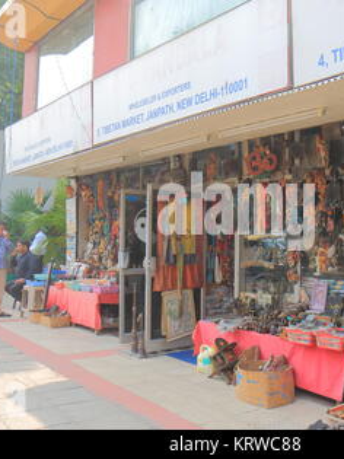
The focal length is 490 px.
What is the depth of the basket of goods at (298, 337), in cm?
505.9
